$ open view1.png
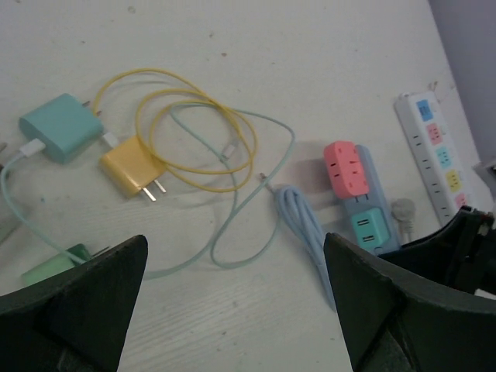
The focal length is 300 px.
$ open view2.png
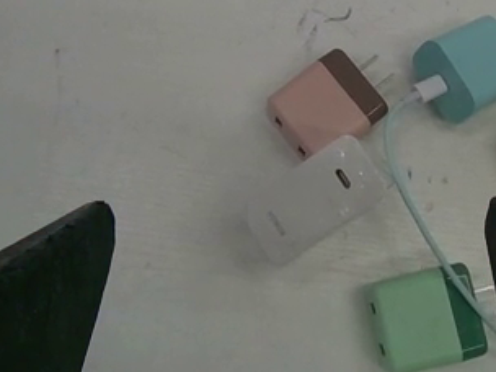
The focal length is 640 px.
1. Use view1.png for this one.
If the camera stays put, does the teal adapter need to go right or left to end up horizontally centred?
right
